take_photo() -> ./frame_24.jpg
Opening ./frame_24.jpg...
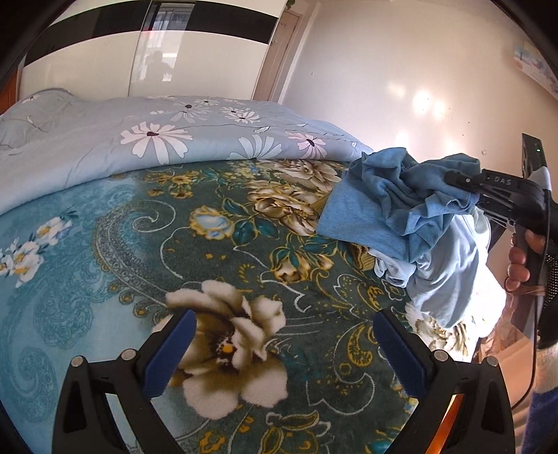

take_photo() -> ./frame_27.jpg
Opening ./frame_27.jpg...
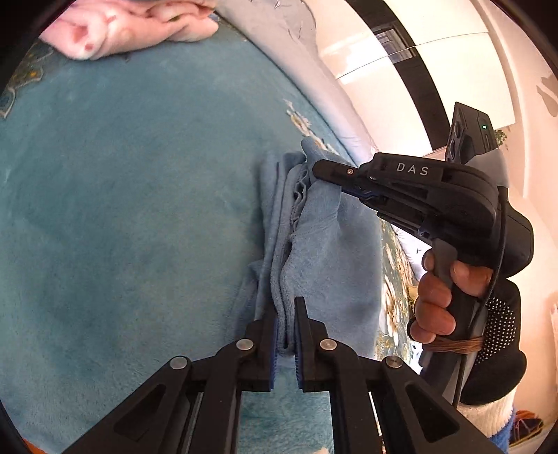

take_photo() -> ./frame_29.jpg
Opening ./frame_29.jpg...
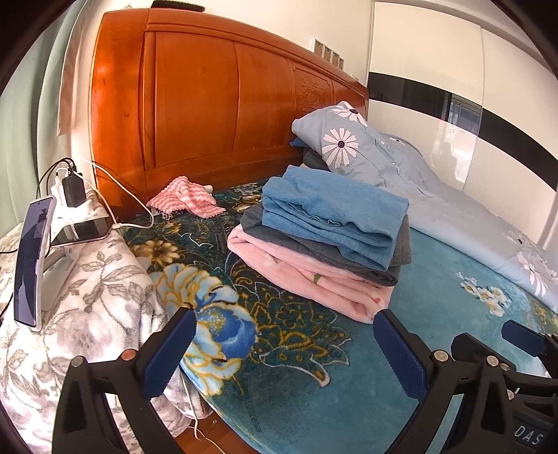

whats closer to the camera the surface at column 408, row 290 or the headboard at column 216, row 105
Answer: The surface at column 408, row 290.
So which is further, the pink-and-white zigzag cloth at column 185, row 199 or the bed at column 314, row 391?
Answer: The pink-and-white zigzag cloth.
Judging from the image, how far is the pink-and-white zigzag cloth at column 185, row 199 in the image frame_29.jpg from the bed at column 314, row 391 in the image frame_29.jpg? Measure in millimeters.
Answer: 467 millimeters.
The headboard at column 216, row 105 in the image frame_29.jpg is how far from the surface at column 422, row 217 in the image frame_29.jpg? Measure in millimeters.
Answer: 720 millimeters.
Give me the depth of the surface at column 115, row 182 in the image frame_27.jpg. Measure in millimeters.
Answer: 88 millimeters.
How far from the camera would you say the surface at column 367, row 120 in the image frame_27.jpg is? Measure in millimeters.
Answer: 1521 millimeters.
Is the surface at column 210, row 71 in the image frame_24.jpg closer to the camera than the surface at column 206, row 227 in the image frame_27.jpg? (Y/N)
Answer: N.
